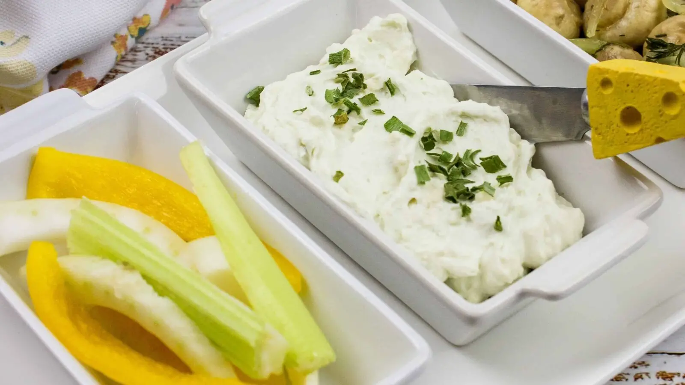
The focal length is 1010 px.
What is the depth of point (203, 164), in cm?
32.0
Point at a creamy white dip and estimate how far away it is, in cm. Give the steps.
Location: (399, 157)
Edge pixels: (297, 72), (546, 258)
Apparent size = √((546 − 297)² + (258 − 72)²) = 311 px
Physical size ≈ 10.4 cm
Depth = focal length × physical size ÷ apparent size = 1010 × 10.4 ÷ 311 = 33.8 cm
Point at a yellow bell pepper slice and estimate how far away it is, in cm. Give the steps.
Location: (129, 194)
Edge pixels: (36, 159), (301, 276)
Apparent size = √((301 − 36)² + (276 − 159)²) = 290 px
Physical size ≈ 9.2 cm
Depth = focal length × physical size ÷ apparent size = 1010 × 9.2 ÷ 290 = 32.0 cm
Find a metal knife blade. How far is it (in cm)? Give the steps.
Location: (535, 109)
Edge pixels: (453, 88), (588, 122)
Apparent size = √((588 − 453)² + (122 − 88)²) = 139 px
Physical size ≈ 4.8 cm
Depth = focal length × physical size ÷ apparent size = 1010 × 4.8 ÷ 139 = 34.9 cm
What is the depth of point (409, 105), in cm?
35.6
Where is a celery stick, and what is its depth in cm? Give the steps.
Location: (257, 267)
Edge pixels: (185, 148), (318, 368)
Apparent size = √((318 − 185)² + (368 − 148)²) = 257 px
Physical size ≈ 7.5 cm
Depth = focal length × physical size ÷ apparent size = 1010 × 7.5 ÷ 257 = 29.5 cm
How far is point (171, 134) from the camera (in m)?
0.34
